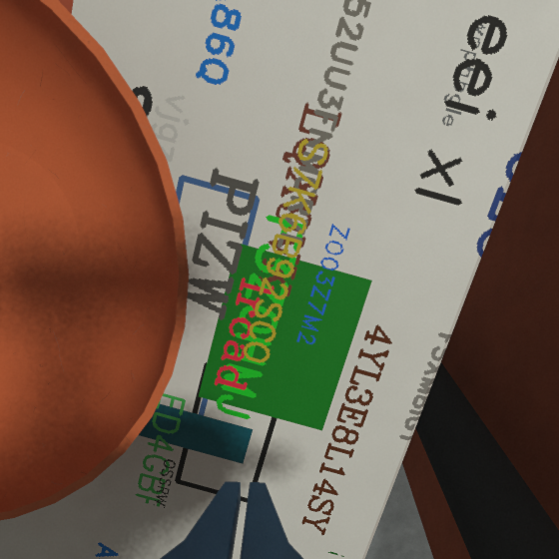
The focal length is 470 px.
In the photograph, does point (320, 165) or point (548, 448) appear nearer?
point (320, 165)

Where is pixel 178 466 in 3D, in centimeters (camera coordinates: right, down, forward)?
(-4.6, 8.6, 21.5)

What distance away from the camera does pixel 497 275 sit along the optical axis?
2.827 ft

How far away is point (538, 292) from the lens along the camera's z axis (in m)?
0.714

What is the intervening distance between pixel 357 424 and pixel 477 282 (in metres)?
0.816

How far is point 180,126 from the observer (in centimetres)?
18.0

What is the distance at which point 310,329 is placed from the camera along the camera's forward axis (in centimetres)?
19.7

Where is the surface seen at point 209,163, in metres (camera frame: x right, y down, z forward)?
(-0.027, -0.045, 0.183)

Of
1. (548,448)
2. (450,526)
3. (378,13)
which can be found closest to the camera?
(378,13)

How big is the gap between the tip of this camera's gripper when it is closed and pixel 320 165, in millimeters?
118

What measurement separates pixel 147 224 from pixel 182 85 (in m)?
0.055

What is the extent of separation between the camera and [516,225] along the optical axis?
0.843m

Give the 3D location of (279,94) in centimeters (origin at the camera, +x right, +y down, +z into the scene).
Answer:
(0.0, -6.9, 17.6)

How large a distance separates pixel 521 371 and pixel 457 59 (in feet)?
2.120

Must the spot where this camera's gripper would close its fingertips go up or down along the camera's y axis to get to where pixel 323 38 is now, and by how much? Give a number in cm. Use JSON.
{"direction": "up", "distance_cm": 15.1}

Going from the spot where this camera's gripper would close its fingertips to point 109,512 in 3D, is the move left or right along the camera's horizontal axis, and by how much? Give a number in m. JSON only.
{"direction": "left", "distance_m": 0.071}

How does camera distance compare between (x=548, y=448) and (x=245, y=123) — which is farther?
(x=548, y=448)

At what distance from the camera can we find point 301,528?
22.0cm

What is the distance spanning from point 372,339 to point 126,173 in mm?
116

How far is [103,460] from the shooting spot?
0.509 feet

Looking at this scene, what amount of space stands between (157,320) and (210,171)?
61mm

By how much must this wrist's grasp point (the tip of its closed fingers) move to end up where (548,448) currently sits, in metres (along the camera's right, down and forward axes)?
(0.351, 0.151, 0.456)

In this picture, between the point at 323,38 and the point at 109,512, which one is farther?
the point at 109,512

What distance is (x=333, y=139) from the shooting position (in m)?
0.178

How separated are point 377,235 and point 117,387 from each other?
0.116 meters

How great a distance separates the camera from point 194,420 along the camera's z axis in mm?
209

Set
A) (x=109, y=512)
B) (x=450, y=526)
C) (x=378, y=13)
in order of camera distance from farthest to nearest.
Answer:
(x=450, y=526)
(x=109, y=512)
(x=378, y=13)
